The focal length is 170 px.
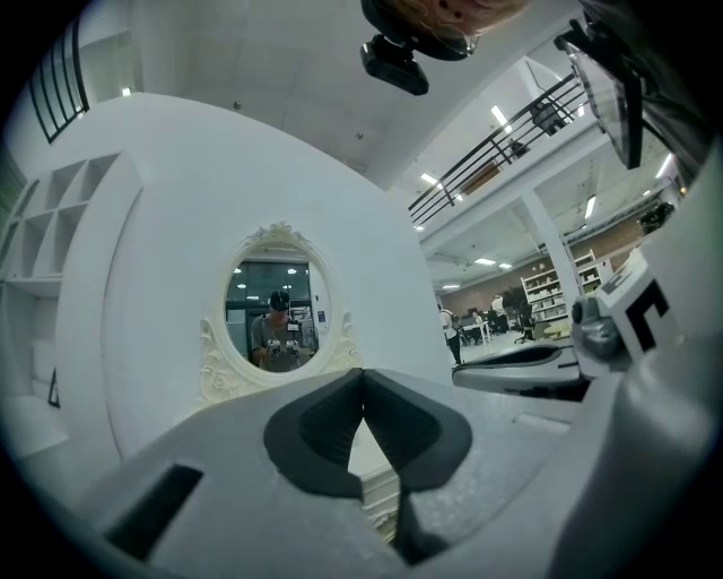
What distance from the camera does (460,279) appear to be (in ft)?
16.917

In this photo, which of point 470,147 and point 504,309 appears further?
point 504,309

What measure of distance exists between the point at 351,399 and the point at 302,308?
0.705 meters

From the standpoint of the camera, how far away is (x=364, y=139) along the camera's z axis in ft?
12.362

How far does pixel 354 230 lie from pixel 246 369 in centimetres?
88.7

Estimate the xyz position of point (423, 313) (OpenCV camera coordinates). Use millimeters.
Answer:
(403, 178, 1085)

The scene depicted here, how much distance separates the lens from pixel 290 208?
820 mm

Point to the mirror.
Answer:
(277, 316)

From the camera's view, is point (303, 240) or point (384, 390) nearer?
point (384, 390)

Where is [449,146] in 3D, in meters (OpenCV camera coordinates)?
(2.367, -3.834, 3.570)

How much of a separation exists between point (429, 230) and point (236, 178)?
3414 mm

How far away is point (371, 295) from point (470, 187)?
129.45 inches

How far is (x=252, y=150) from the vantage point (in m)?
0.803

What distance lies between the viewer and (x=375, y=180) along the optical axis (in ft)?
16.374

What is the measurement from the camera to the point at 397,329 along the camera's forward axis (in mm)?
926

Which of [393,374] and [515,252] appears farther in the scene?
[515,252]

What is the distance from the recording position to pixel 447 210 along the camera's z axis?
2.896m

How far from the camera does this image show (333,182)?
3.457 feet
